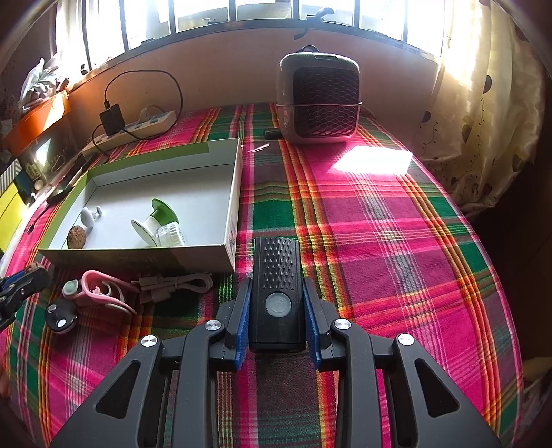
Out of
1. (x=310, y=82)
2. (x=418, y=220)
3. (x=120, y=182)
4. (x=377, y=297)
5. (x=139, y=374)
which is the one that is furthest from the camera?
(x=120, y=182)

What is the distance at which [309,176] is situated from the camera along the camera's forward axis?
0.230m

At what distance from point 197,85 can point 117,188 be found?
1.074 feet

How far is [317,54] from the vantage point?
19.2cm

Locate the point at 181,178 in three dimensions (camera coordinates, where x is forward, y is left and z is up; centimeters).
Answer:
(22.9, 11.0, 6.2)

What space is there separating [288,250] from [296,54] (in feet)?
0.776

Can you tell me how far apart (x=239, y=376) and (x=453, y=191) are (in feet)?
2.276

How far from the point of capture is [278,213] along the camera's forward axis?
19.3 centimetres

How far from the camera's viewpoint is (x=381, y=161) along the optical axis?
0.848 ft

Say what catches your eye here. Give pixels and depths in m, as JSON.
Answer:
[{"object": "black light", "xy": [276, 286], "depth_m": 0.106}]

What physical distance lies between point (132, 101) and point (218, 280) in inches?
21.53

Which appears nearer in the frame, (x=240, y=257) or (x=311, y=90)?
(x=240, y=257)

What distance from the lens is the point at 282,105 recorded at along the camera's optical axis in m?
0.236

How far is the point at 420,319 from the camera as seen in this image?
12.0 cm

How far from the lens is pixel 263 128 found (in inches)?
12.90

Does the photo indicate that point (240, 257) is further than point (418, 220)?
No

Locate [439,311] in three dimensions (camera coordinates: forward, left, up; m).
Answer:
(0.122, -0.130, -0.064)

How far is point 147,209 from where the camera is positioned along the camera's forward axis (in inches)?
7.86
